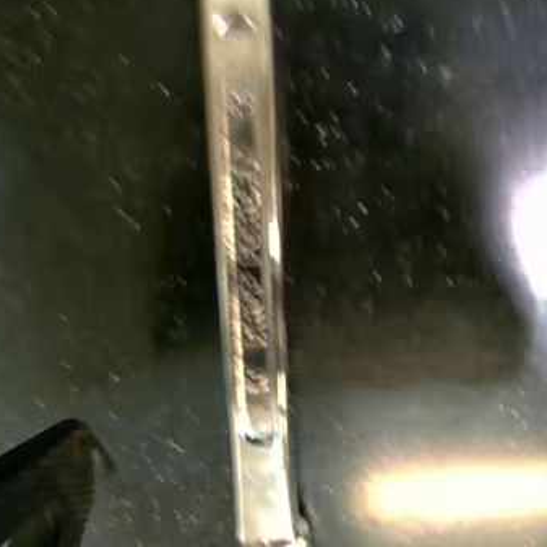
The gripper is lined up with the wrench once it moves 2.1 centimeters left and 2.5 centimeters up.
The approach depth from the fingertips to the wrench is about 2.9 centimeters.
